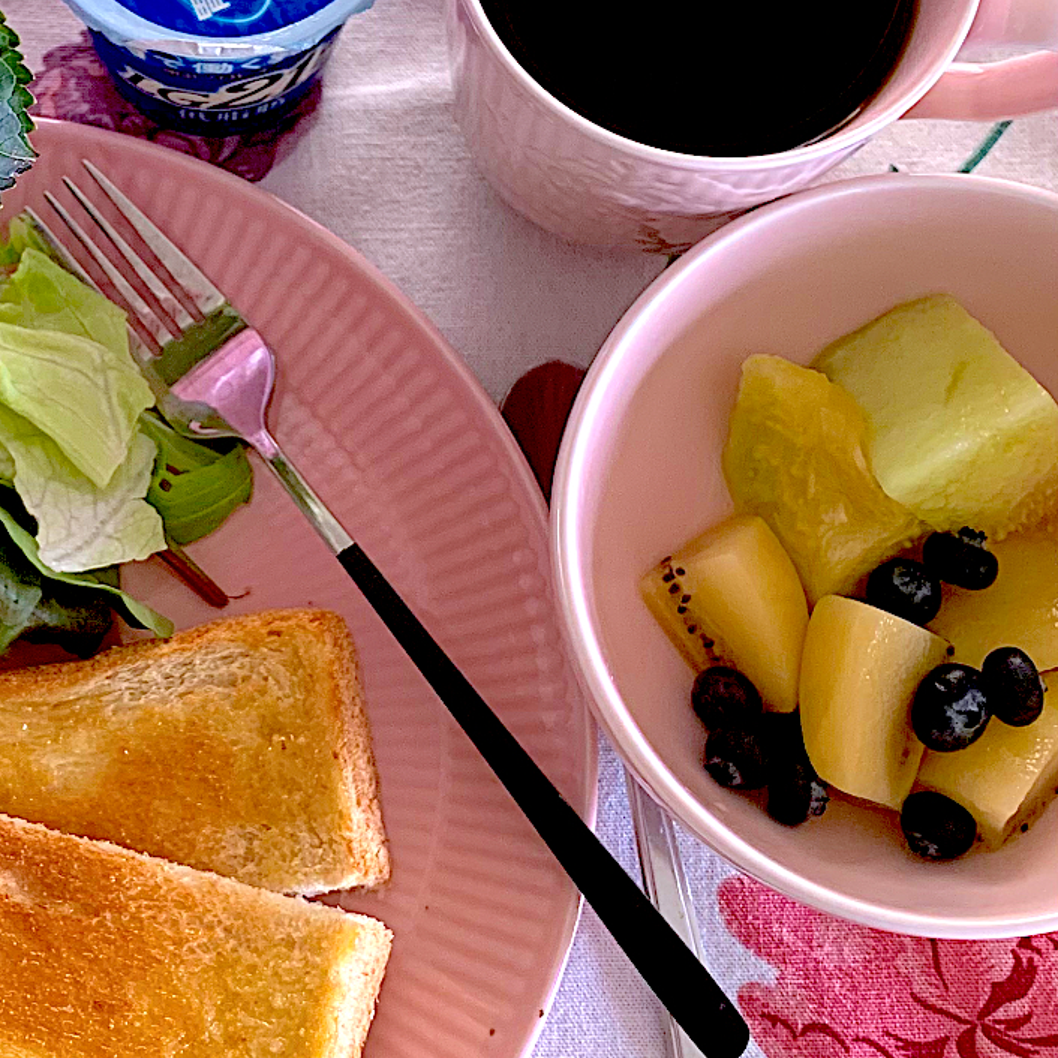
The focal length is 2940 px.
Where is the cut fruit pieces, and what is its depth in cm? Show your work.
Pixel: (812, 474)
Edge pixels: (750, 355), (865, 574)
Span in pixels = √((865 - 750)² + (574 - 355)²) = 247 px
Actual span ≈ 4.3 cm
Distance = focal length · actual span / span in pixels = 2940 · 4.3 / 247 = 51.2 cm
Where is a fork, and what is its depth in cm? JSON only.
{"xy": [237, 406], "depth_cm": 53.8}
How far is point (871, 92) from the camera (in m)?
0.50
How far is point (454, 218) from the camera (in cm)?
56.2
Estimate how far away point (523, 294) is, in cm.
55.9
